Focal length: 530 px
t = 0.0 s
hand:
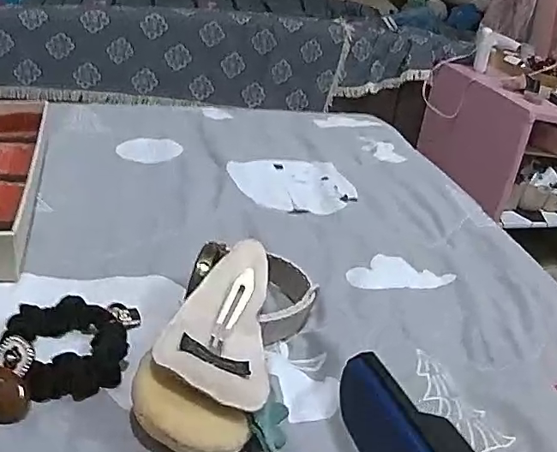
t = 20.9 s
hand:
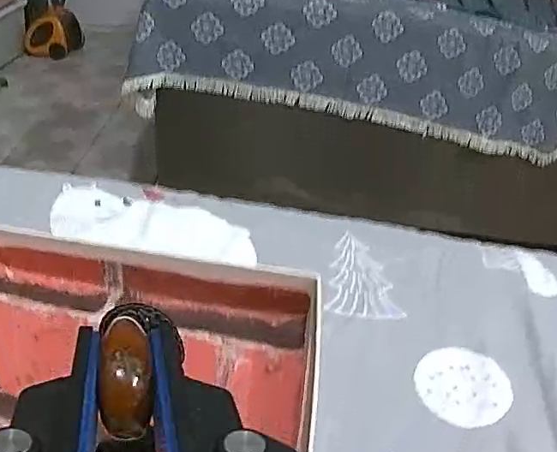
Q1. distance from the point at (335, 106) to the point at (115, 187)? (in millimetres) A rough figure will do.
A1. 1059

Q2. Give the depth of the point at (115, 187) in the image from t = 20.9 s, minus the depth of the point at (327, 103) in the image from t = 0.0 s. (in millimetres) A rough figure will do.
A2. -1387

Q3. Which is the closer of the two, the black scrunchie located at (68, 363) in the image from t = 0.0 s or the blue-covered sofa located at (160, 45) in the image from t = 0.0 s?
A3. black scrunchie

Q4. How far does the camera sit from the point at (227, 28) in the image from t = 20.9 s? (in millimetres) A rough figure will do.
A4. 1270

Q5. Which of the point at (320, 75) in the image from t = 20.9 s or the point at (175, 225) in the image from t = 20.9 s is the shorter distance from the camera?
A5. point at (175, 225) in the image from t = 20.9 s

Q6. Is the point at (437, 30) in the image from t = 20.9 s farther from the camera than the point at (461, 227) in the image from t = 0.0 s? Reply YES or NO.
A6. YES

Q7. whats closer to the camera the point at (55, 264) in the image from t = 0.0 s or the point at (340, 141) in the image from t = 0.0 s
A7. point at (55, 264) in the image from t = 0.0 s

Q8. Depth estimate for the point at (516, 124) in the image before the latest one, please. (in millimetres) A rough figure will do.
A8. 1525

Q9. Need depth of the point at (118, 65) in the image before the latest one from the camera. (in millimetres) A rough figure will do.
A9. 1485

